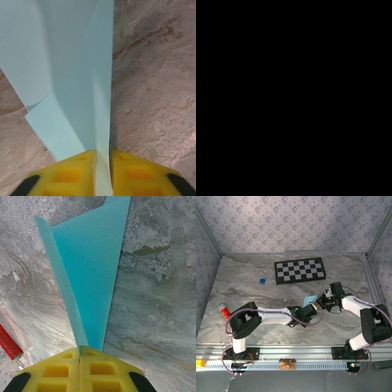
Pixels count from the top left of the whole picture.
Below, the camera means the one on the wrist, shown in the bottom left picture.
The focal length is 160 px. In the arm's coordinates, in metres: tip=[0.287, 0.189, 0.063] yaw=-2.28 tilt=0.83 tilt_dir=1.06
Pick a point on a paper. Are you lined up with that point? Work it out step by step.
Paper: pixel (89, 273)
Going straight down, the gripper lands at: (126, 314)
Error right in the picture ≈ -0.033 m
Error up in the picture ≈ 0.026 m
Picture right, in the arm's axes = (cos(yaw), sin(yaw)) = (cos(-2.28), sin(-2.28)) = (-0.651, -0.759)
Picture up, in the arm's axes = (-sin(yaw), cos(yaw)) = (0.759, -0.651)
Move = error right × picture right + error up × picture up = -0.033 × (-0.651, -0.759) + 0.026 × (0.759, -0.651) = (0.041, 0.008) m
New position = tip + move = (0.287, 0.189) + (0.041, 0.008) = (0.328, 0.197) m
Distance to move = √(0.041² + 0.008²) = 0.042 m
Lined up (within 0.02 m)? 0.042 ≥ 0.02, so no
